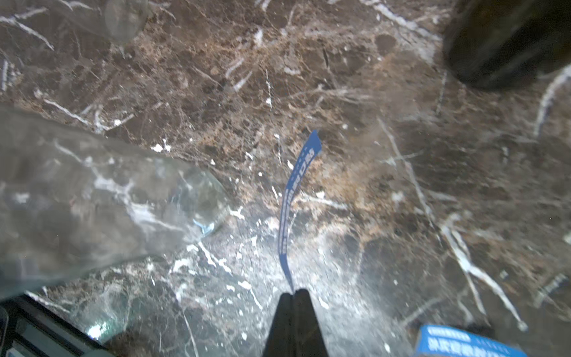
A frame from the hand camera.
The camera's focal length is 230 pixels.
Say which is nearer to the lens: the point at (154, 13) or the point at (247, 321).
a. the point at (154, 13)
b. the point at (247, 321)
b. the point at (247, 321)
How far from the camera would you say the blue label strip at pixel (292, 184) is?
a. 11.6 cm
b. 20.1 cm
b. 20.1 cm
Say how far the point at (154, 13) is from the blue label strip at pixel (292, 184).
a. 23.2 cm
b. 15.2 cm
a. 23.2 cm
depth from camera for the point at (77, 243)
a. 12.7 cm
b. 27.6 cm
b. 27.6 cm
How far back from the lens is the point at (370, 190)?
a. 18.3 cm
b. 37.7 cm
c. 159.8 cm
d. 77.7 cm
a. 18.3 cm
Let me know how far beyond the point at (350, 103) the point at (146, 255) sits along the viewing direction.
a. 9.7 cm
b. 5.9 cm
b. 5.9 cm
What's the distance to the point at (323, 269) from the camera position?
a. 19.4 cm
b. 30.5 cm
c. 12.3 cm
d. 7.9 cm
a. 19.4 cm
